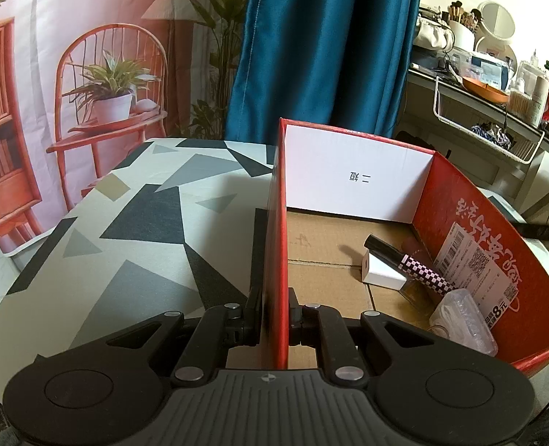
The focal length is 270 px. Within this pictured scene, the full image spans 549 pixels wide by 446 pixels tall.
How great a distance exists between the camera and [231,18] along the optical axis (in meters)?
0.93

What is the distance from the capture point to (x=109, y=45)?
0.61 m

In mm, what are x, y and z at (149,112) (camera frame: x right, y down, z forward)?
(-460, -411, 866)

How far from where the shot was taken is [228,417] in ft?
0.15

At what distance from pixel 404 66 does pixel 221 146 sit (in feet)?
1.79

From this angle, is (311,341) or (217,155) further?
(217,155)

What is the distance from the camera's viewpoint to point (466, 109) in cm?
62.8

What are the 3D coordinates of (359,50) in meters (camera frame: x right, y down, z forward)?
(0.194, -0.391, 0.502)

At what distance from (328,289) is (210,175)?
29.0cm

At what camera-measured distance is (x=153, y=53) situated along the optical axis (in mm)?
754

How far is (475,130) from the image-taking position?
23.28 inches

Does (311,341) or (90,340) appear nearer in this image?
(311,341)

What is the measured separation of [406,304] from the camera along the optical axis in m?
0.27

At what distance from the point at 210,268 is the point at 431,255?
284 millimetres

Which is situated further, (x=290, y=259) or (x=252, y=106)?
(x=252, y=106)

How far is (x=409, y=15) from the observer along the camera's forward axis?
51.5 centimetres

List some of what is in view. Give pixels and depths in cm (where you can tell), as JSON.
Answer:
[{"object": "bench", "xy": [129, 237], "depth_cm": 30.4}, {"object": "red box", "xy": [275, 237]}]

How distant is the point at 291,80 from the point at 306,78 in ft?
0.11
